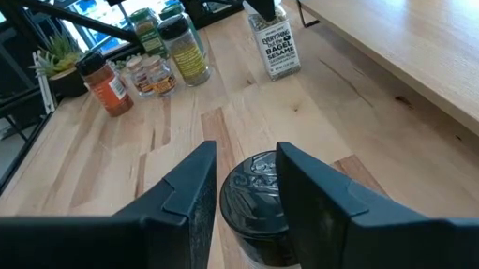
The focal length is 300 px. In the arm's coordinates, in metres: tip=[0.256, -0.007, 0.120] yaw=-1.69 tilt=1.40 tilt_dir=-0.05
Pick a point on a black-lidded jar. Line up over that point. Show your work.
Black-lidded jar: pixel (256, 207)
Where the gripper would land: (266, 196)
Error right in the image ≈ -0.005 m
Error up in the image ≈ -0.004 m
Image right, in the arm's axes = (cos(yaw), sin(yaw)) = (cos(-1.69), sin(-1.69)) = (-0.119, -0.993)
Image up, in the arm's axes = (-sin(yaw), cos(yaw)) = (0.993, -0.119)
Move = error right · image right + error up · image up = -0.005 · (-0.119, -0.993) + (-0.004) · (0.993, -0.119) = (-0.003, 0.005) m
Target = tip + move = (0.256, -0.007) + (-0.003, 0.005) = (0.253, -0.002) m
Length of the move = √((-0.003)² + 0.005²) = 0.006 m
Already lined up (within 0.02 m)? 0.006 < 0.02, so yes
